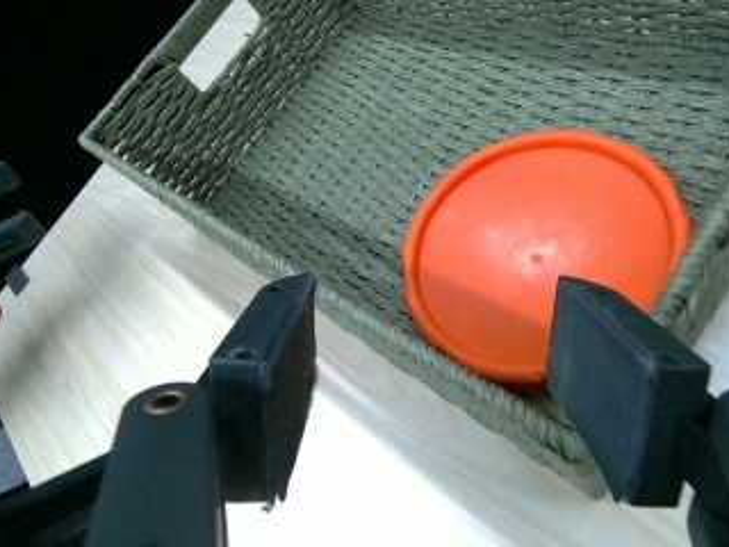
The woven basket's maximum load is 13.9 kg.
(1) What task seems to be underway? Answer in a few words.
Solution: Moving a round orange object at a basket
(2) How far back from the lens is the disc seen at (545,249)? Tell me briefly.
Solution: Roughly 26.5 centimeters from the viewpoint.
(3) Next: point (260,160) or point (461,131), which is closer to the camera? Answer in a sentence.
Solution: I'd say point (461,131).
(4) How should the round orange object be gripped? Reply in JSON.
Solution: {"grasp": "pinch the raised rim", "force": "gentle"}
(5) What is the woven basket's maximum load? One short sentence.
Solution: The woven basket's maximum load is 13.9 kg.
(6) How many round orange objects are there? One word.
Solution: One
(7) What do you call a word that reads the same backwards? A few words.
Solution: A palindrome
